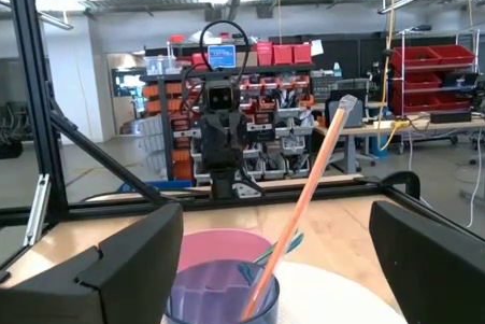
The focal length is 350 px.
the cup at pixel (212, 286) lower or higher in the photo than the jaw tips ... lower
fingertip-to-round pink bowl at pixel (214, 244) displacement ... left: 5 centimetres / down: 22 centimetres / forward: 30 centimetres
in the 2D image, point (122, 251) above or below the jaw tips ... below
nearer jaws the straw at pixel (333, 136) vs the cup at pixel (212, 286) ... the straw
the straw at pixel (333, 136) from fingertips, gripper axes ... right: 6 centimetres / down: 3 centimetres / forward: 17 centimetres
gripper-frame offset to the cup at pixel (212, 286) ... left: 4 centimetres / down: 15 centimetres / forward: 14 centimetres
